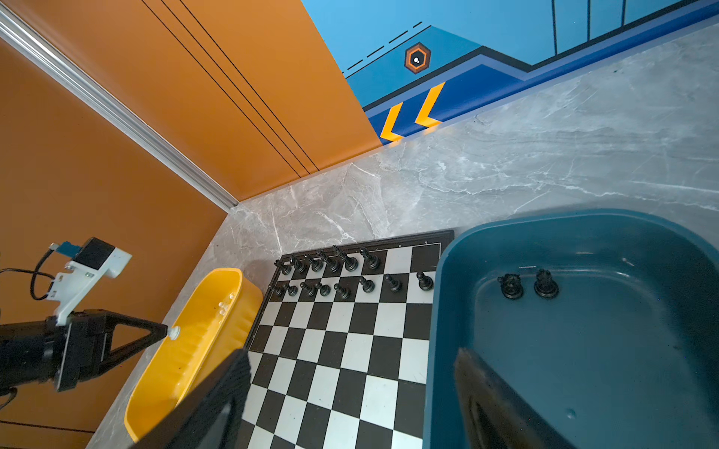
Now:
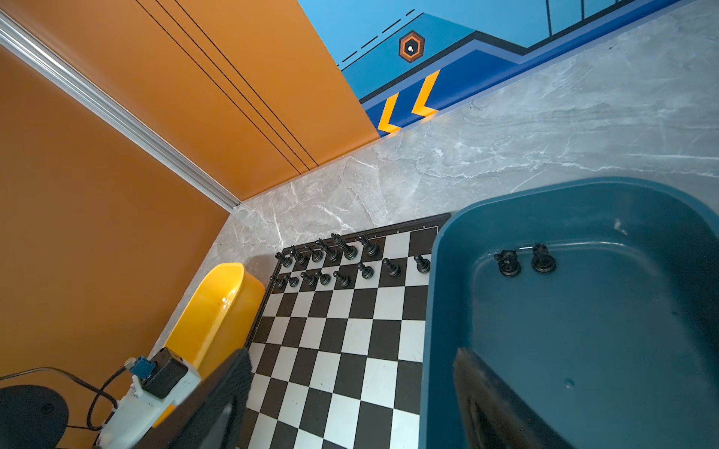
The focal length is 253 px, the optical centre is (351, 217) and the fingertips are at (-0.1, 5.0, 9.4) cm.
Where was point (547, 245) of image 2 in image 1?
[551, 271]
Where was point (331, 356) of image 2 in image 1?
[330, 370]
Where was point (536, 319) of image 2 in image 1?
[538, 345]
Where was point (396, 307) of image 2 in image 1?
[397, 324]
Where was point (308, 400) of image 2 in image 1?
[306, 416]
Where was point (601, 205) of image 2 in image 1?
[606, 235]
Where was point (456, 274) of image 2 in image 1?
[459, 295]
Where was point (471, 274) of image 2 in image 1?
[473, 295]
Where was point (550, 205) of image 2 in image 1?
[555, 232]
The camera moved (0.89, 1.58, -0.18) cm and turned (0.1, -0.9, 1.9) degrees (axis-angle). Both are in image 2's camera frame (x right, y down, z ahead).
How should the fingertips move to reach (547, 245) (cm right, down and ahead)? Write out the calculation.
Match in image 1: (551, 271)
Lens distortion: small, but non-square pixels can throw off triangulation
Depth by eye ≈ 23.5 cm
Right of the camera ≈ 18.4 cm
Down from the camera ≈ 2.5 cm
Offset = (right, down, depth) - fingertips = (18.4, 2.5, 23.5) - (-0.1, 5.0, 9.4) = (18.5, -2.5, 14.1) cm
Between the fingers? no
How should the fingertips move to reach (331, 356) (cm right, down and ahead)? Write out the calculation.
Match in image 1: (330, 370)
Lens distortion: small
With the camera's turn undone = (330, 370) rotated by (-0.1, 0.9, -1.9) degrees = (339, 371)
Disparity in y = 371 - 356 = 15 px
Pixels from centre = 371 - 217 = 154 px
Depth = (focal length × move down - pixels from centre × move ahead) / disparity = (253 × 1.58 - 154 × (-0.18)) / 15 = (399.74 - (-27.72)) / 15 = 427.46 / 15 = 28.5 cm
Right of the camera ≈ -2.2 cm
Down from the camera ≈ 14.7 cm
Offset = (right, down, depth) - fingertips = (-2.2, 14.7, 28.5) - (-0.1, 5.0, 9.4) = (-2.1, 9.7, 19.1) cm
Between the fingers? no
